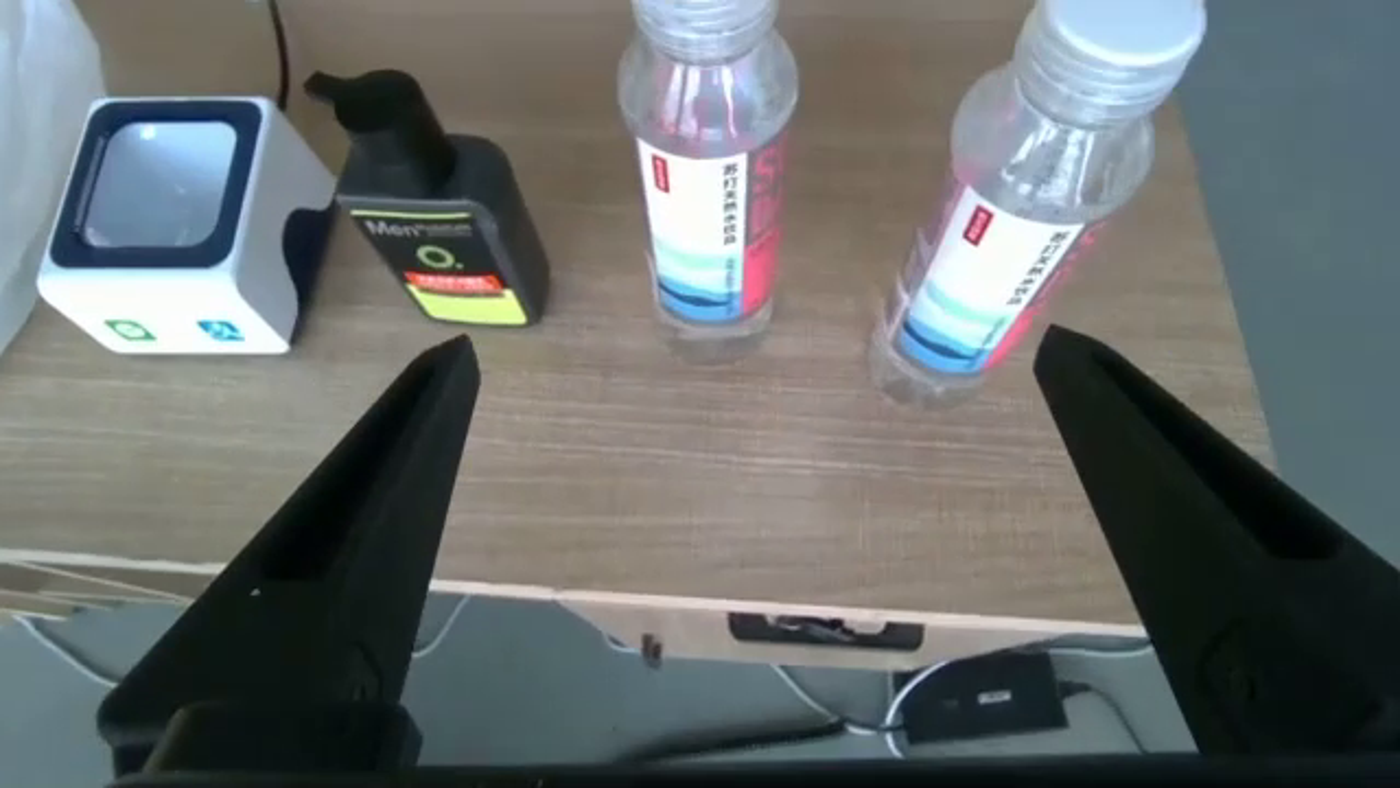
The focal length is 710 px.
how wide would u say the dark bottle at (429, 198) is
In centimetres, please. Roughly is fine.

7 cm.

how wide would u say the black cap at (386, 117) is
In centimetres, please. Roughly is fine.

3 cm.

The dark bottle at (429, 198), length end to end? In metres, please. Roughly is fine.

0.14 m.

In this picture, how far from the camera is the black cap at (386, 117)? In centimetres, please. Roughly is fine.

25 cm.

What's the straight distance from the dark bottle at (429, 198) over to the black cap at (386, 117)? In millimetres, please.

34 mm.

